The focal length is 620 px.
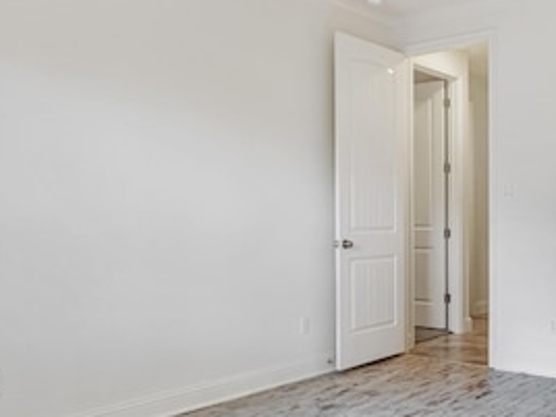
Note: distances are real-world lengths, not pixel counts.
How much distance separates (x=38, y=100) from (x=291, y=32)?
1795 millimetres

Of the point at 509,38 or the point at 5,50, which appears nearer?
the point at 5,50

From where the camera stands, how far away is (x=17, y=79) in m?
3.21

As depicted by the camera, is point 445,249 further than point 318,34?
Yes

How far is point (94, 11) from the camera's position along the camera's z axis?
3477 mm

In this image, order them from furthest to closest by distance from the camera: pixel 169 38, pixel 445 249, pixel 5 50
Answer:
pixel 445 249
pixel 169 38
pixel 5 50

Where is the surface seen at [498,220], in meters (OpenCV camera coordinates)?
(1.63, 0.09, 4.34)

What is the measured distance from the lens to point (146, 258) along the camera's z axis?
3.62 meters

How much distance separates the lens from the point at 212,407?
3772 millimetres

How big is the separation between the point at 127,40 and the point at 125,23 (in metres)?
0.09

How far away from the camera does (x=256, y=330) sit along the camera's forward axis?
4107mm

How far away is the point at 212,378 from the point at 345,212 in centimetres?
147

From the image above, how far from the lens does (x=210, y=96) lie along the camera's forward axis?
3.93m

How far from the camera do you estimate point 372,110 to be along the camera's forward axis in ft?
15.5

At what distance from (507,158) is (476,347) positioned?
5.73ft

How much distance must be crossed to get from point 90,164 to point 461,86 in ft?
12.5

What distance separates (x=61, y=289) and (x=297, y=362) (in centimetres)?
169

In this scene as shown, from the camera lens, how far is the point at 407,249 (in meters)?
4.97

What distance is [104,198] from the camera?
3482 millimetres

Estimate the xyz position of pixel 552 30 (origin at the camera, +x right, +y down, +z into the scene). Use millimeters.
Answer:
(1920, -1251, 4067)

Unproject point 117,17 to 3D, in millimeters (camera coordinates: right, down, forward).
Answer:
(-807, -1005, 3560)

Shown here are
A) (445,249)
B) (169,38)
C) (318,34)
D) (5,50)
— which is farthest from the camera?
(445,249)

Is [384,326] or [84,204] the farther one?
[384,326]
